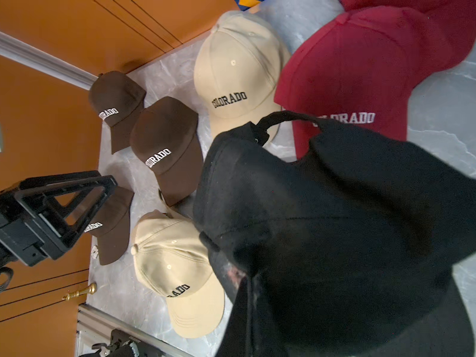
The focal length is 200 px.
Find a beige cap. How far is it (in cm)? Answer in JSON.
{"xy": [243, 57], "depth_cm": 34.9}
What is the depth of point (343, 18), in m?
0.243
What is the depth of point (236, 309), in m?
0.072
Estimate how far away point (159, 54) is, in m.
0.630
